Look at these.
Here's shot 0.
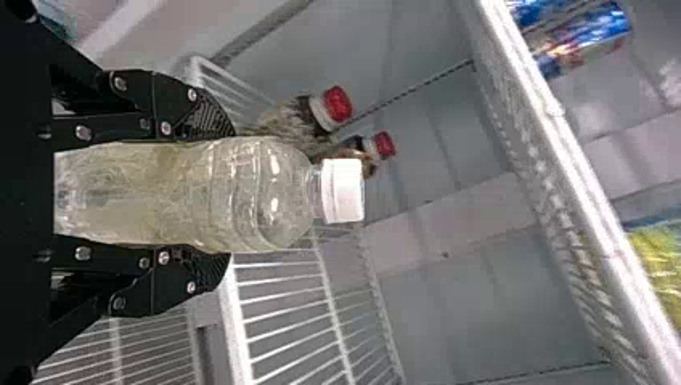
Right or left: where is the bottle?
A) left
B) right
A
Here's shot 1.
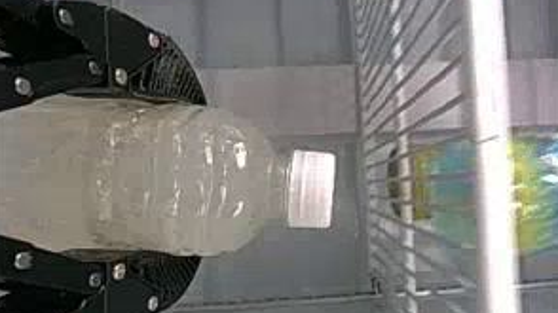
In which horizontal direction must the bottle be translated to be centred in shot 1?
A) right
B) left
A
